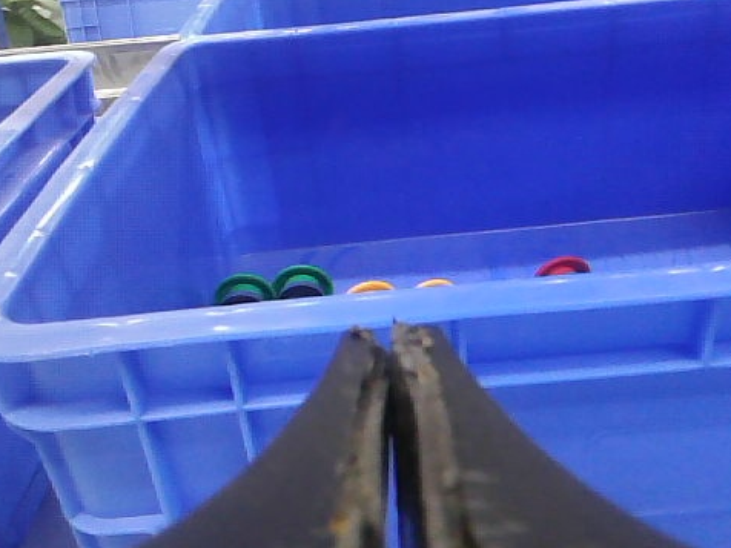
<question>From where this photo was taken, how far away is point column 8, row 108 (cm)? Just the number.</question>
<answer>48.6</answer>
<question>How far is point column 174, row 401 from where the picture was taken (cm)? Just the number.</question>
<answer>22.1</answer>
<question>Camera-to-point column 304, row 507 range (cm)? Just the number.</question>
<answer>6.8</answer>
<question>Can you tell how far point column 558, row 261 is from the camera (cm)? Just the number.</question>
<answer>44.8</answer>
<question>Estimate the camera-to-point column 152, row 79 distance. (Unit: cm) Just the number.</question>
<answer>40.2</answer>
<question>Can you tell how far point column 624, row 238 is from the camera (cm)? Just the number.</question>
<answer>52.0</answer>
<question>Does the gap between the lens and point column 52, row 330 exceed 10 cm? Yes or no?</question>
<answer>yes</answer>
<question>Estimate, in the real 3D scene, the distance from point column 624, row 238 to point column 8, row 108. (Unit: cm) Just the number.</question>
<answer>41.6</answer>
